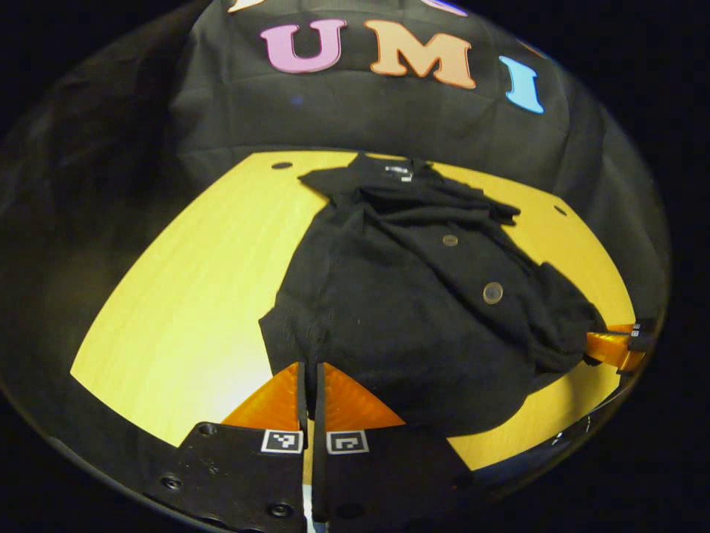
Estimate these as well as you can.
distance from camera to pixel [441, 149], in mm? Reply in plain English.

In this image, the depth of pixel [441, 149] is roughly 679mm.

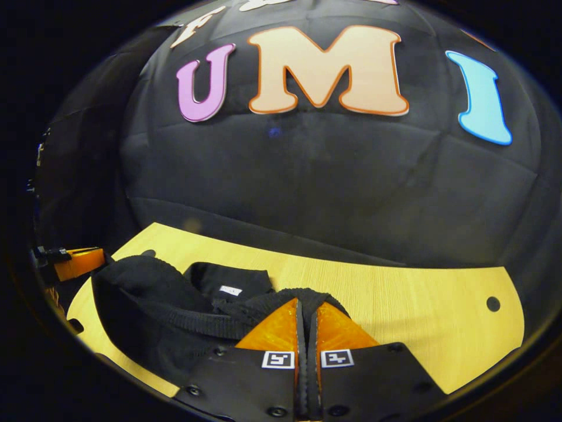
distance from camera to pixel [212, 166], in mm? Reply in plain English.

In this image, the depth of pixel [212, 166] is roughly 544mm.

